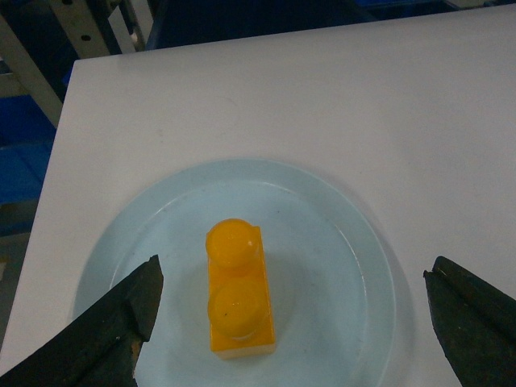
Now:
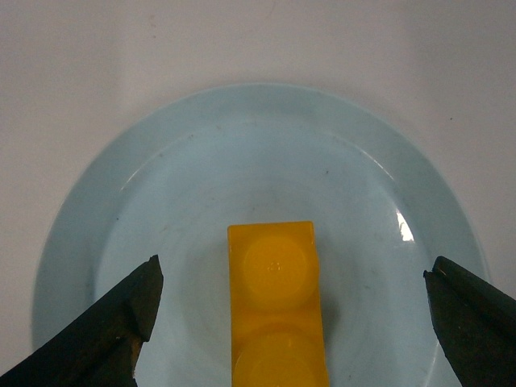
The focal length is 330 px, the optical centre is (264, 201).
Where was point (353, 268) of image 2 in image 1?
[302, 273]
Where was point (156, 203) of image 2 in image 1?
[160, 241]
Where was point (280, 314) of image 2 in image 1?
[238, 272]
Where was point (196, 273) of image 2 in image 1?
[188, 285]
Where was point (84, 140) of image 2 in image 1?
[111, 206]
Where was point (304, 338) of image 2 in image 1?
[253, 283]
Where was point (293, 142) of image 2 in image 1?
[254, 195]
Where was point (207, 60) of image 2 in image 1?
[196, 152]
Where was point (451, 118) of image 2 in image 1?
[361, 173]
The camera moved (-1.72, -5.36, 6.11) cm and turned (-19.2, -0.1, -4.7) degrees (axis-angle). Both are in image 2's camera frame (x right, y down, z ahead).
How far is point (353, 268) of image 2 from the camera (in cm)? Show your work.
In image 1: (302, 273)
Lens distortion: small
Without the rotation = (302, 273) rotated by (19.2, 0.1, 4.7) degrees = (301, 164)
Parallax in y = 164 − 268 = -104 px
Pixels from centre = 164 − 201 = -37 px
Depth = (focal length × move down − pixels from centre × move ahead) / parallax = (330 × (-5.36) − (-37) × 6.11) / (-104) = (-1768.8 − (-226.07)) / (-104) = -1542.73 / (-104) = 14.8 cm
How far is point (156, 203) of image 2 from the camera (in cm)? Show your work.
In image 1: (160, 241)
Lens distortion: small
Without the rotation = (160, 241) rotated by (19.2, 0.1, 4.7) degrees = (160, 120)
Parallax in y = 120 − 203 = -83 px
Pixels from centre = 120 − 201 = -81 px
Depth = (focal length × move down − pixels from centre × move ahead) / parallax = (330 × (-5.36) − (-81) × 6.11) / (-83) = (-1768.8 − (-494.91)) / (-83) = -1273.89 / (-83) = 15.3 cm
